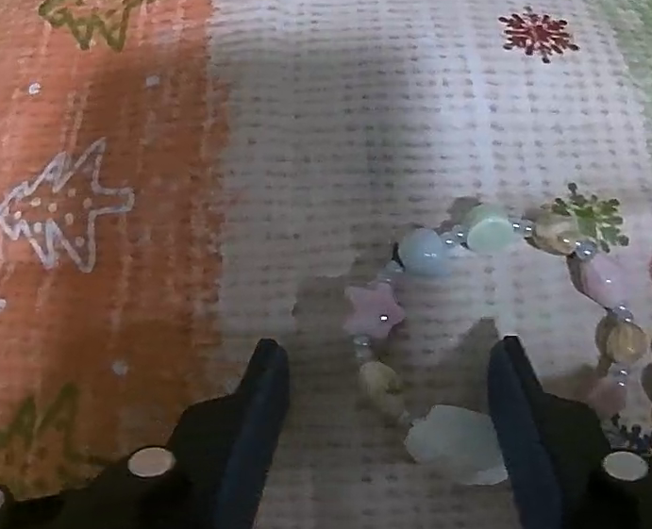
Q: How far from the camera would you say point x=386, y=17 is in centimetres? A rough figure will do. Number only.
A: 15
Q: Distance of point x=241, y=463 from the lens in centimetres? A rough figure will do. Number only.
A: 9
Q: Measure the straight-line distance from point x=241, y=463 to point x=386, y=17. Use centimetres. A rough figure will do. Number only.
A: 12
